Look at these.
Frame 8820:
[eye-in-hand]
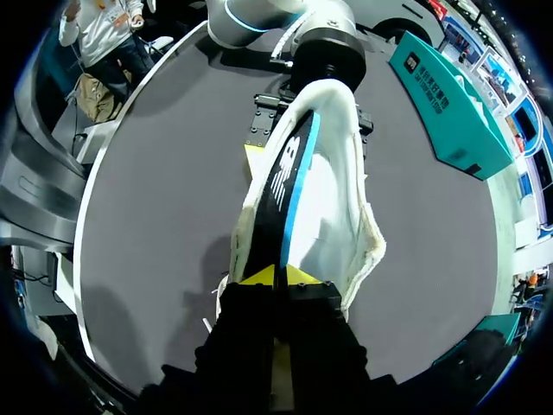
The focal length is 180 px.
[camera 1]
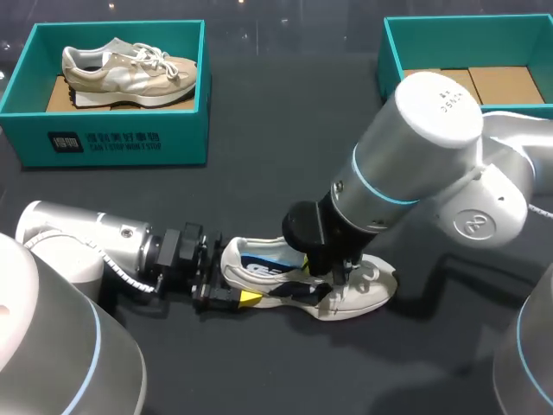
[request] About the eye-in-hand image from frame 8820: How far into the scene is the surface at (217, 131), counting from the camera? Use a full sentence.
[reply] Judging by eye, the surface at (217, 131) is 22.6 cm from the camera.
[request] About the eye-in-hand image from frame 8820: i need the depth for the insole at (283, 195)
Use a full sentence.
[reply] The distance from the camera to the insole at (283, 195) is 10.3 cm.
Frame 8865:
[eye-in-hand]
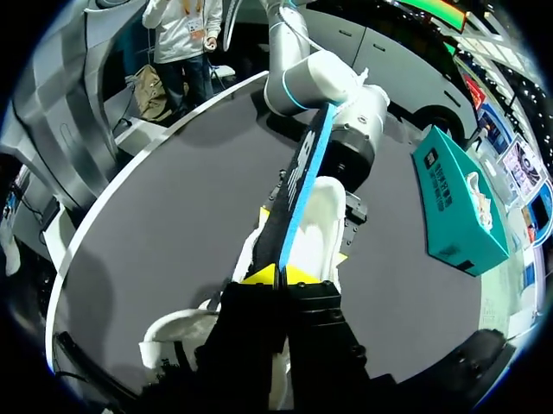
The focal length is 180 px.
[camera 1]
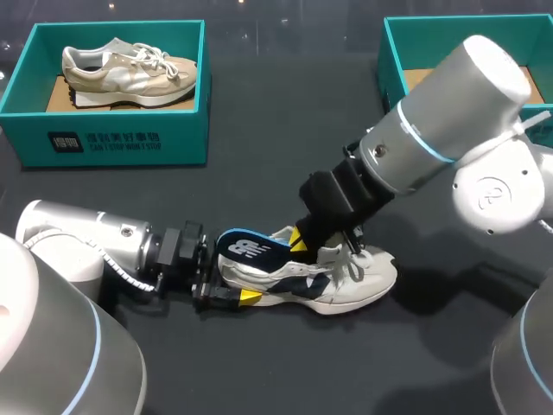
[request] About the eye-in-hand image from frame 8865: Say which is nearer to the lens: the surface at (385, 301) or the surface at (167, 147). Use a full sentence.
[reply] From the camera's viewpoint, the closer of the surface at (385, 301) and the surface at (167, 147) is the surface at (385, 301).
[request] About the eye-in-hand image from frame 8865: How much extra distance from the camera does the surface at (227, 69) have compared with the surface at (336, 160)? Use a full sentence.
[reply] The surface at (227, 69) is more remote from the camera than the surface at (336, 160) by 136.2 cm.
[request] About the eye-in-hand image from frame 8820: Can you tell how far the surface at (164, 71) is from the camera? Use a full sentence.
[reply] The camera's distance to the surface at (164, 71) comes out to 27.9 cm.
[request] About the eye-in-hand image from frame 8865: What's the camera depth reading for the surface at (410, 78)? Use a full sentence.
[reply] The camera sees the surface at (410, 78) at a depth of 143.6 cm.
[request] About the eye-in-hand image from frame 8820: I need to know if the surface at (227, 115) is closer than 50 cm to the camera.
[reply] yes
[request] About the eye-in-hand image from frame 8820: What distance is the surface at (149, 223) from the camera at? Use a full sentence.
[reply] The surface at (149, 223) lies at roughly 18.0 cm from the camera.
